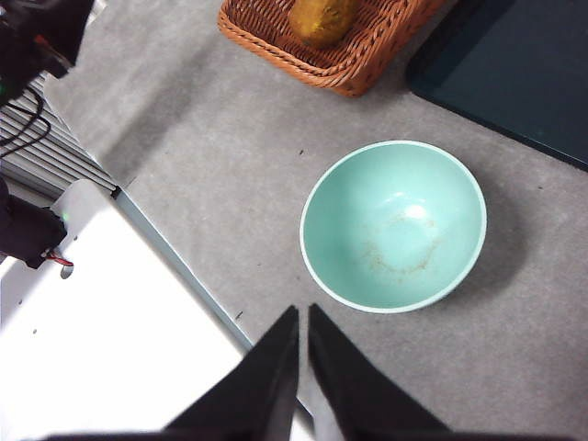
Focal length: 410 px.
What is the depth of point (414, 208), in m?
0.318
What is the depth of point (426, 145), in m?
0.283
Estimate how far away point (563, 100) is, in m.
0.302
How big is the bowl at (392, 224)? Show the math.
Physical size ~ 12.2 cm
Edge pixels: (300, 226), (485, 226)
Apparent size = 485 - 300 = 185 px
